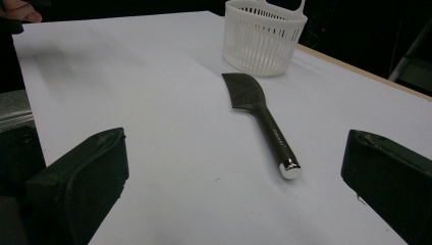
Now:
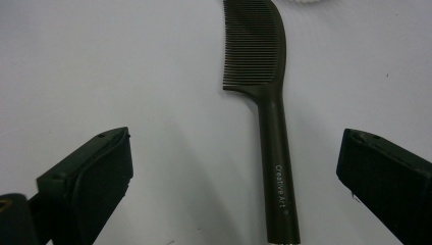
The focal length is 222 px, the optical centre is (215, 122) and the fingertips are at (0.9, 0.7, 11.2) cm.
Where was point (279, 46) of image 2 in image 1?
[258, 89]
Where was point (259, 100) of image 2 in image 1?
[254, 111]
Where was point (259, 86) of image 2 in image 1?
[252, 104]
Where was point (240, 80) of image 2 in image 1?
[240, 102]
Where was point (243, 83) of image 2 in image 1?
[242, 103]
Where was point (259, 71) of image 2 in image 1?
[251, 99]
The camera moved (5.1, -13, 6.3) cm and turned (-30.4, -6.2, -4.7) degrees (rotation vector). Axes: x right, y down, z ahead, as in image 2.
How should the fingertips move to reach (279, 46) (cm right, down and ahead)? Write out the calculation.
Same point in image 1: (258, 89)
Lens distortion: small
With the camera's turn undone = (258, 89) rotated by (30.4, 6.2, 4.7) degrees = (309, -54)
Parallax in y = -54 - 46 = -100 px
Pixels from centre = -54 - 122 = -176 px
Depth = (focal length * move down - pixels from centre * move ahead) / parallax = (222 * (-13) - (-176) * 6.3) / (-100) = (-2886 - (-1108.8)) / (-100) = -1777.2 / (-100) = 17.8 cm
Right of the camera = (x - centre x) * depth / focal length = (279 - 215) * 17.8 / 222 = 5.1 cm
Down from the camera = (y - centre y) * depth / focal length = (46 - 122) * 17.8 / 222 = -6.1 cm
Offset = (right, down, depth) - fingertips = (5.1, -6.1, 17.8) - (0.9, 0.7, 11.2) = (4.2, -6.8, 6.6) cm
Would the fingertips close on that exact spot? no
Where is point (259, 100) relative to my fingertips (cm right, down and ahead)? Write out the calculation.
Same point in image 1: (254, 111)
Lens distortion: small
With the camera's turn undone = (254, 111) rotated by (30.4, 6.2, 4.7) degrees = (297, -20)
Parallax in y = -20 - 100 = -120 px
Pixels from centre = -20 - 122 = -142 px
Depth = (focal length * move down - pixels from centre * move ahead) / parallax = (222 * (-13) - (-142) * 6.3) / (-120) = (-2886 - (-894.6)) / (-120) = -1991.4 / (-120) = 16.6 cm
Right of the camera = (x - centre x) * depth / focal length = (259 - 215) * 16.6 / 222 = 3.3 cm
Down from the camera = (y - centre y) * depth / focal length = (100 - 122) * 16.6 / 222 = -1.6 cm
Offset = (right, down, depth) - fingertips = (3.3, -1.6, 16.6) - (0.9, 0.7, 11.2) = (2.4, -2.3, 5.4) cm
Would the fingertips close on that exact spot? no
